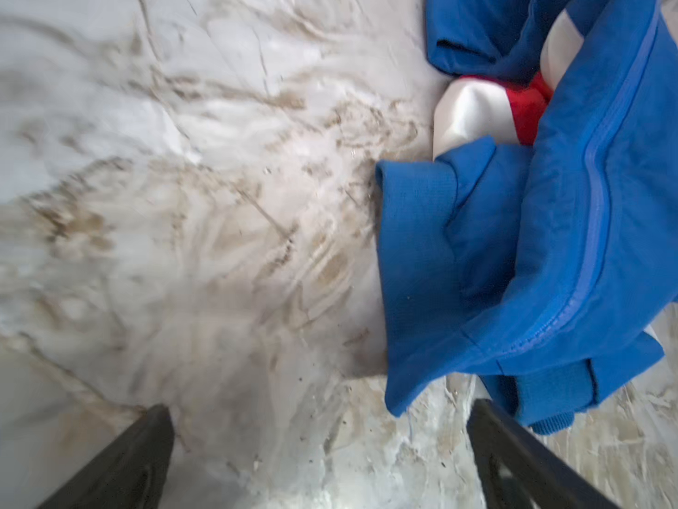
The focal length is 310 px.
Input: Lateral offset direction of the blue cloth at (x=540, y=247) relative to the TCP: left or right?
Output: right
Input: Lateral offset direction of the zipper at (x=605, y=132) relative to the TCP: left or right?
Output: right
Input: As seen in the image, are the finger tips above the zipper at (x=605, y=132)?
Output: No.
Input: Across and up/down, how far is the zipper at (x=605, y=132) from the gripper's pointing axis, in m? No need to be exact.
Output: You'd move 0.15m right and 0.06m up.
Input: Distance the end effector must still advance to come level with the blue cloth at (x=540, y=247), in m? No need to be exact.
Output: Close to 0.06m.
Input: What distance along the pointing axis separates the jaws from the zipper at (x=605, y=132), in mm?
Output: 109mm or so.
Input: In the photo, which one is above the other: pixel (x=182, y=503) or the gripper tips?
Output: In the photo, the gripper tips are above pixel (x=182, y=503).
